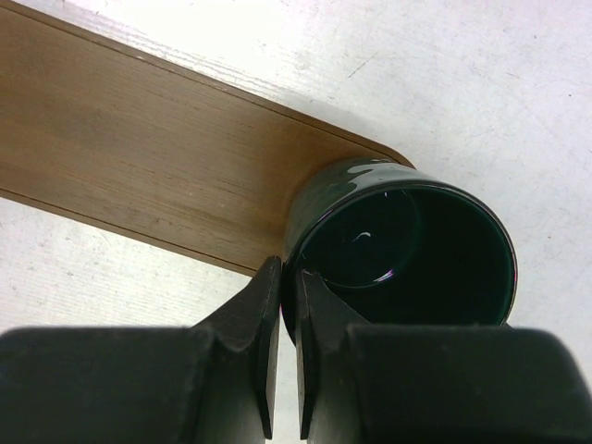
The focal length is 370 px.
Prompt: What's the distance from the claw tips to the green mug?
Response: Right now, the green mug is 0.099 m from the gripper tips.

